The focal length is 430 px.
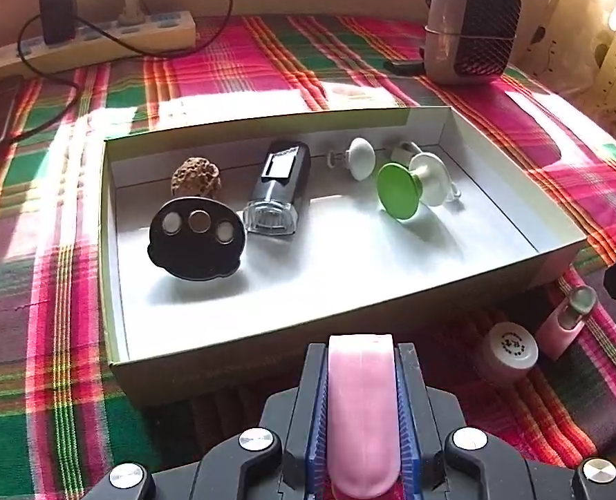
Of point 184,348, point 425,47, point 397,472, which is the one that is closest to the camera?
point 397,472

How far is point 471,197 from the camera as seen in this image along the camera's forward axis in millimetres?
273

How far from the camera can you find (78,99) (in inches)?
12.74

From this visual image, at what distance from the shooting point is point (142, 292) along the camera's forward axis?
7.60 inches

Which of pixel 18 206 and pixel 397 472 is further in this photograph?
pixel 18 206

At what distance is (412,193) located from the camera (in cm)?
23.0

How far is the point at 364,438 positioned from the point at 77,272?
17.4cm

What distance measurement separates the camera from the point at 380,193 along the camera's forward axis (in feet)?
0.814

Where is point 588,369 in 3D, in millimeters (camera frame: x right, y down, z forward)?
(147, 65, 185)

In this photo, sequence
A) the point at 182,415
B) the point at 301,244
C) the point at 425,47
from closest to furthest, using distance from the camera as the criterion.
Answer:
1. the point at 182,415
2. the point at 301,244
3. the point at 425,47

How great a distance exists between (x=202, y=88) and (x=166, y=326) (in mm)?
238

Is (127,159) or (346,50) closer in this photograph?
(127,159)

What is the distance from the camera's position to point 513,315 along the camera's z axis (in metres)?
0.207

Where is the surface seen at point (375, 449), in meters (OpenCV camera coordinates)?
(0.015, 0.047, 0.091)

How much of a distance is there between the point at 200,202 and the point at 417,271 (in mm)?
118

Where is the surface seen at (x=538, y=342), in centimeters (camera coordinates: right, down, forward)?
(11.3, 4.7, 18.6)

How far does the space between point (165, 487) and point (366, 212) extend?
20.3 centimetres

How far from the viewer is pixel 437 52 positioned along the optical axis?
0.384m

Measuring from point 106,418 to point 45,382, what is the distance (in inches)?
1.43

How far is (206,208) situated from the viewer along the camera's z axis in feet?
0.671

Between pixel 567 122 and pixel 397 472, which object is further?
pixel 567 122

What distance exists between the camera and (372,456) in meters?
0.090

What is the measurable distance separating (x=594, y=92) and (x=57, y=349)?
3.014ft
